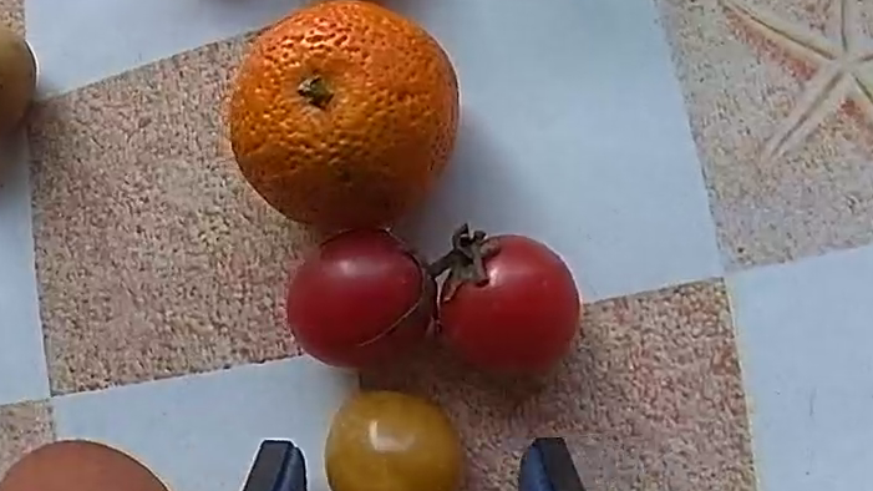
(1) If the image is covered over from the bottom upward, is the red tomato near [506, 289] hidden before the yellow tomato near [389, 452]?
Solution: No.
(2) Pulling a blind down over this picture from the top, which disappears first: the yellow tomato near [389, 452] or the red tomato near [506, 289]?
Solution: The red tomato.
